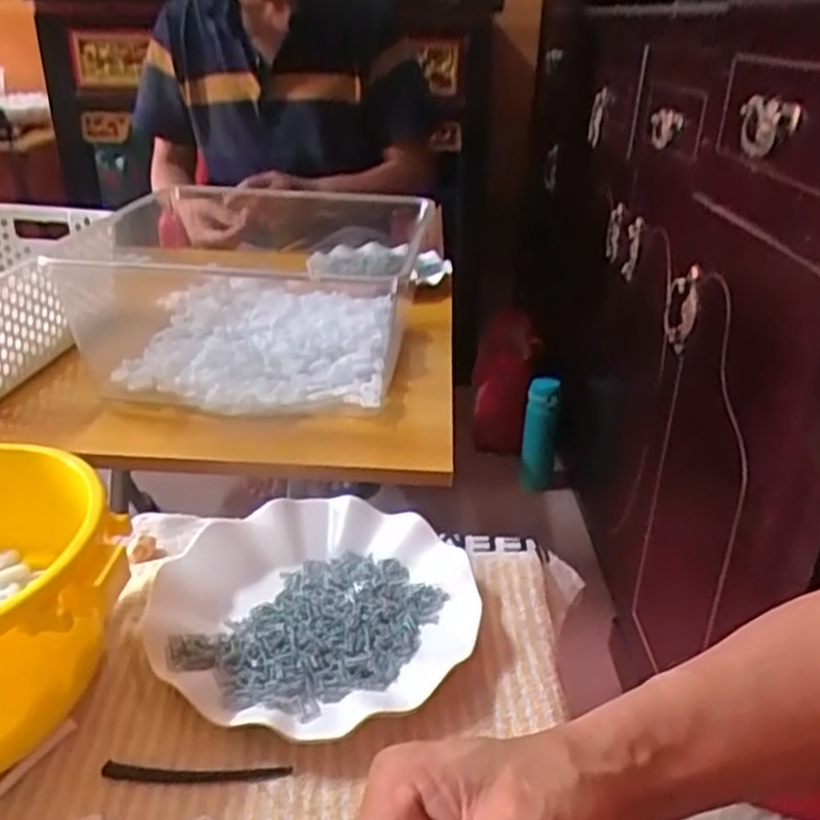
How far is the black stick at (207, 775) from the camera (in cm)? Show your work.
Edge pixels: (100, 769), (289, 775)
Actual span ≈ 8.7 cm
Span in the image = √((289 - 100)² + (775 - 769)²) = 189 px
Focal length ≈ 770 px
Distance from the camera = focal length × actual span / span in the image = 770 × 8.7 / 189 = 35.4 cm
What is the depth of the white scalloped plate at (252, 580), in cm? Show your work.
Edge pixels: (141, 618), (482, 618)
Actual span ≈ 19.6 cm
Span in the image = 482 - 141 = 341 px
Distance from the camera = focal length × actual span / span in the image = 770 × 19.6 / 341 = 44.3 cm
